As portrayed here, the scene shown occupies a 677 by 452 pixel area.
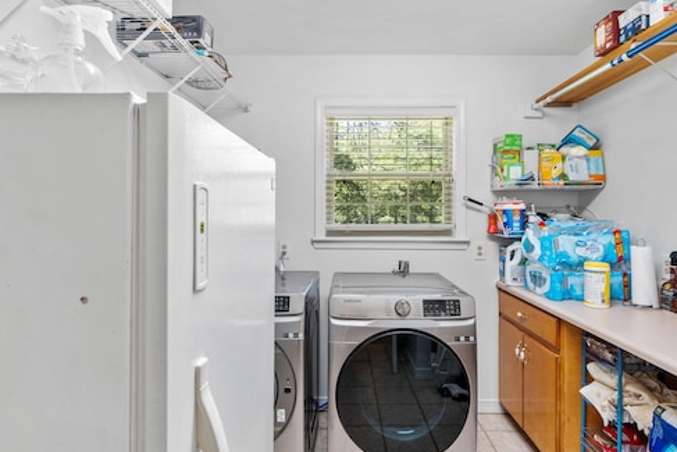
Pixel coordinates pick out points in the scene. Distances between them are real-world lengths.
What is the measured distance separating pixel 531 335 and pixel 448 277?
2.39 ft

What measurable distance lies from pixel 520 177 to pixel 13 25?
2.60 metres

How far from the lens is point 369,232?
305cm

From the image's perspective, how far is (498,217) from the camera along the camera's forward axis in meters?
2.78

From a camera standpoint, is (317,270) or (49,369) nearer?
(49,369)

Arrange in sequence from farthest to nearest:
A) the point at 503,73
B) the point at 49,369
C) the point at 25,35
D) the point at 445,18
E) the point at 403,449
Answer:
the point at 503,73, the point at 445,18, the point at 403,449, the point at 25,35, the point at 49,369

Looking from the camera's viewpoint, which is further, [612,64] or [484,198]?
[484,198]

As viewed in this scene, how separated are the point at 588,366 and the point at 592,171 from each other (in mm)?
1317

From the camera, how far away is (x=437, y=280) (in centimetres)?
255

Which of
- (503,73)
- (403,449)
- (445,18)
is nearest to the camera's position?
(403,449)

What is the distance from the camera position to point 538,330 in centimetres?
223

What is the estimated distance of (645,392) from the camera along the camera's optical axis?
1.66 meters

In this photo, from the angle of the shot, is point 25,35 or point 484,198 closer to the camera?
point 25,35

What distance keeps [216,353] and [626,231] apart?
93.5 inches

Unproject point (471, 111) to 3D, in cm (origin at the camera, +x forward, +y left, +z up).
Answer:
(294, -93, 79)

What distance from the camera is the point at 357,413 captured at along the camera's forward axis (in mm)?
1992

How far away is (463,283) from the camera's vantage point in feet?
9.63

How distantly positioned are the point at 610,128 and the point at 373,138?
1506 millimetres

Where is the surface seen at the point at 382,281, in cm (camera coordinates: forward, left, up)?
(245, -26, -32)

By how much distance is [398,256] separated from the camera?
2.97 metres

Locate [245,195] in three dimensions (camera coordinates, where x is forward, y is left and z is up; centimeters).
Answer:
(104, 23, 7)

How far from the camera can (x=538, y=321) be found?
2.23m

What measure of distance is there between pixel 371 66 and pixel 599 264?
6.21 ft
